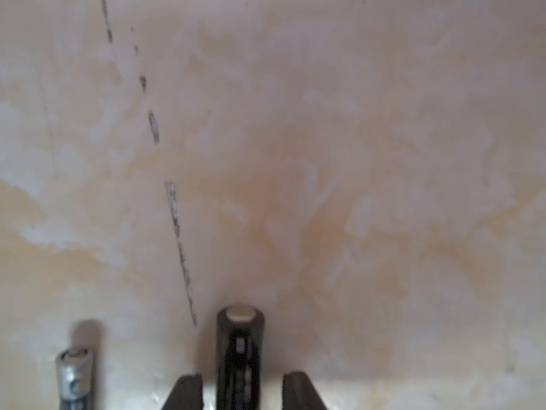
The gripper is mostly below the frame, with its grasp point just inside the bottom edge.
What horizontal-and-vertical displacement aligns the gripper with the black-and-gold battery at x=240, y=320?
0.0 centimetres to the right and 2.3 centimetres up

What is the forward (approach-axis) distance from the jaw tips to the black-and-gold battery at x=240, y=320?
0.6 centimetres

